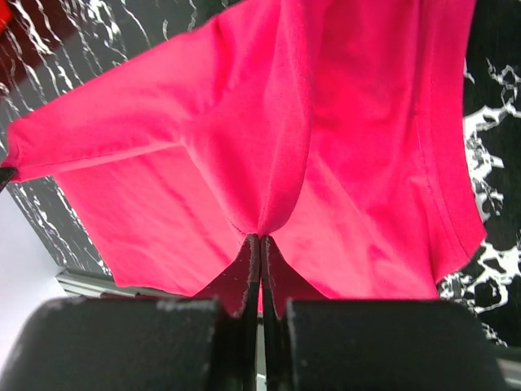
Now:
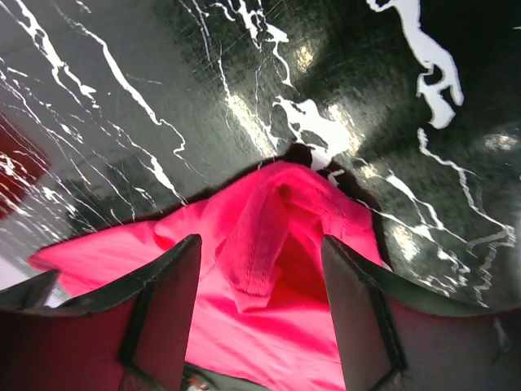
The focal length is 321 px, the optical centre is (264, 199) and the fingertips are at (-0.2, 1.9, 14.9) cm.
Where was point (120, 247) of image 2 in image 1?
[151, 78]
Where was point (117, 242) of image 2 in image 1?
[152, 68]
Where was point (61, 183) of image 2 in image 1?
out of view
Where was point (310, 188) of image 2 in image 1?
out of view
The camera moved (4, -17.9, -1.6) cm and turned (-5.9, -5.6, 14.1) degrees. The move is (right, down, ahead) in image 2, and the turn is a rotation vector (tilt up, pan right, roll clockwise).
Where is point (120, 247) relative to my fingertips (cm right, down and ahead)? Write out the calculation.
In image 1: (151, 78)
Lens distortion: small
With the camera's turn undone = (151, 78) rotated by (5.9, 5.6, -14.1) degrees = (151, 72)
Disparity in y = 72 - 247 = -175 px
Pixels from centre = 72 - 199 = -127 px
Depth = (focal length · move down - pixels from centre · move ahead) / disparity = (321 · (-17.9) - (-127) · (-1.6)) / (-175) = (-5745.9 - 203.2) / (-175) = -5949.1 / (-175) = 34.0 cm
Right of the camera ≈ -15.4 cm
Down from the camera ≈ 5.2 cm
From the fingertips = (right, down, depth) - fingertips = (-15.4, 5.2, 34.0) - (-0.2, 1.9, 14.9) = (-15.2, 3.3, 19.1) cm
Between the fingers? no
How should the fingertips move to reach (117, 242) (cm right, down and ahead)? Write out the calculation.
In image 1: (152, 68)
Lens distortion: small
With the camera's turn undone = (152, 68) rotated by (5.9, 5.6, -14.1) degrees = (149, 62)
Disparity in y = 62 - 242 = -180 px
Pixels from centre = 62 - 199 = -137 px
Depth = (focal length · move down - pixels from centre · move ahead) / disparity = (321 · (-17.9) - (-137) · (-1.6)) / (-180) = (-5745.9 - 219.2) / (-180) = -5965.1 / (-180) = 33.1 cm
Right of the camera ≈ -15.4 cm
Down from the camera ≈ 4.5 cm
From the fingertips = (right, down, depth) - fingertips = (-15.4, 4.5, 33.1) - (-0.2, 1.9, 14.9) = (-15.2, 2.6, 18.2) cm
Between the fingers? no
